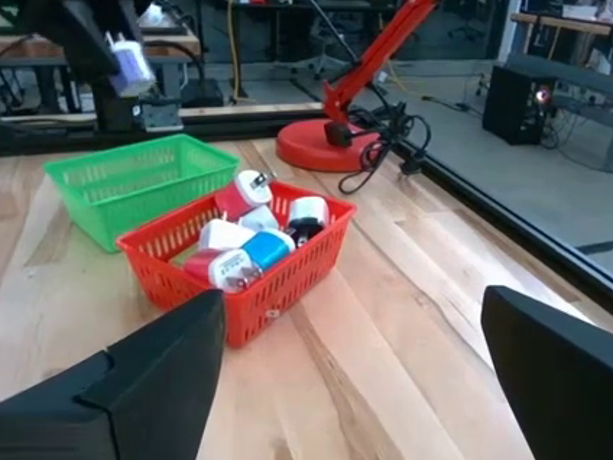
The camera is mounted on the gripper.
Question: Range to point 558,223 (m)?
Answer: The camera is 2.238 m from point 558,223.

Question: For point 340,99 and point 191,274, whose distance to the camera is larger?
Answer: It would be point 340,99.

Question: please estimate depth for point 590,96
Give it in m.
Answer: About 3.141 m.

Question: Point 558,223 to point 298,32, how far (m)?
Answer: Approximately 3.343 m.

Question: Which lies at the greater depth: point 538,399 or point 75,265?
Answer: Point 75,265 is farther.

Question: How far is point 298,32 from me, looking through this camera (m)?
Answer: 4.656 m, roughly.

